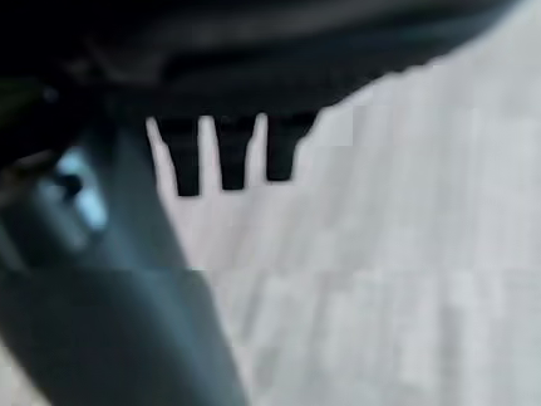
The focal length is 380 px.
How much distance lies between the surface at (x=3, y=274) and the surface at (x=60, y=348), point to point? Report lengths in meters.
0.018 meters

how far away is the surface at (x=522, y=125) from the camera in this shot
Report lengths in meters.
0.771 meters

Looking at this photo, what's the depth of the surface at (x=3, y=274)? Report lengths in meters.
0.059 meters

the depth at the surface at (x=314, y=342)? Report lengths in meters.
0.579 meters

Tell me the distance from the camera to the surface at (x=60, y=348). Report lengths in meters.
0.068 meters

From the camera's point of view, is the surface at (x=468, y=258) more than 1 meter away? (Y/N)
N

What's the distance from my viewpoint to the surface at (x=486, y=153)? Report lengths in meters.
0.739 meters

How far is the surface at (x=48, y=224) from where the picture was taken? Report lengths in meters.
0.058 meters

